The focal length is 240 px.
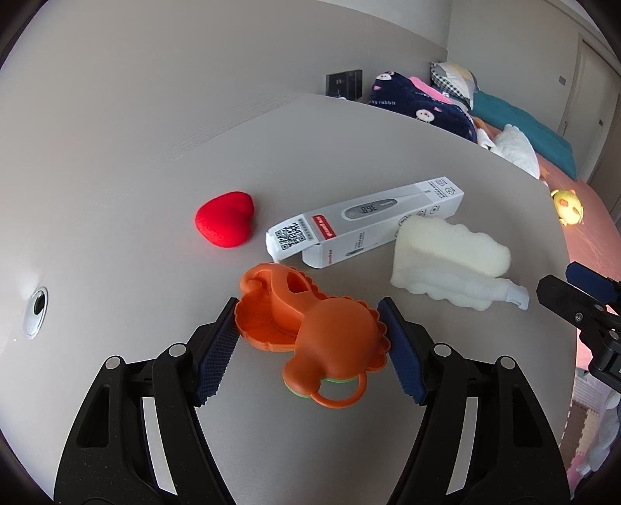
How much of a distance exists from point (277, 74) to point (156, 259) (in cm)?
34.8

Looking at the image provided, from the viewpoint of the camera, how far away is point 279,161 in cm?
24.4

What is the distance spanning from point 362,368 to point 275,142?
10.54 inches

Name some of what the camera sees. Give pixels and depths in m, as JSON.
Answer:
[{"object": "orange toy", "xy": [310, 326], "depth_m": 0.091}, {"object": "table", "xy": [348, 156], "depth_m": 0.251}]

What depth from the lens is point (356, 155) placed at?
0.828 feet

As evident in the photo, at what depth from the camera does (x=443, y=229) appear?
0.136 metres

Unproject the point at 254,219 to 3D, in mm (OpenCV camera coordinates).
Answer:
(-46, -23, 187)

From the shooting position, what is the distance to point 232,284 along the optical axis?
15.0cm

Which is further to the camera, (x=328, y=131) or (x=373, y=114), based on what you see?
(x=373, y=114)

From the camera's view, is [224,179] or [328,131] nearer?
[224,179]

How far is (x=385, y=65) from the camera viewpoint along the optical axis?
619 millimetres

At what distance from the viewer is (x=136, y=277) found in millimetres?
150

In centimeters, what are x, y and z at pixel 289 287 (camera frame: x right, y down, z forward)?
(-1.0, 1.8, 11.0)

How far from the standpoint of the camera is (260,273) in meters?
0.114

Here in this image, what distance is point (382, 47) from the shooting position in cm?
54.2

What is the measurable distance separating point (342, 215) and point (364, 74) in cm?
62.7

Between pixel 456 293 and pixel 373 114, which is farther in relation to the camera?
pixel 373 114

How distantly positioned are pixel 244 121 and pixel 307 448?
395mm
